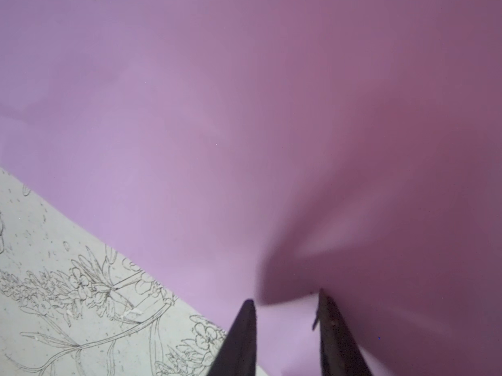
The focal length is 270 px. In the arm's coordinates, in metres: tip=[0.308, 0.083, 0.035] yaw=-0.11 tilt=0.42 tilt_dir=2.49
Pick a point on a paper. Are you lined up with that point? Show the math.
Paper: at (44, 323)
Going straight down, the gripper lands at: (305, 268)
Gap right in the image: about -0.213 m
Gap up in the image: about -0.099 m
Image right, in the arm's axes = (cos(yaw), sin(yaw)) = (cos(-0.11), sin(-0.11)) = (0.994, -0.110)
Image up, in the arm's axes = (-sin(yaw), cos(yaw)) = (0.110, 0.994)
Move = gap right * image right + gap up * image up = -0.213 * (0.994, -0.110) + (-0.099) * (0.110, 0.994) = (-0.223, -0.075) m
New position = tip + move = (0.308, 0.083) + (-0.223, -0.075) = (0.085, 0.008) m
Distance to move = sqrt((-0.223)^2 + (-0.075)^2) = 0.235 m
Lined up (within 0.02 m)? 0.235 >= 0.02, so no
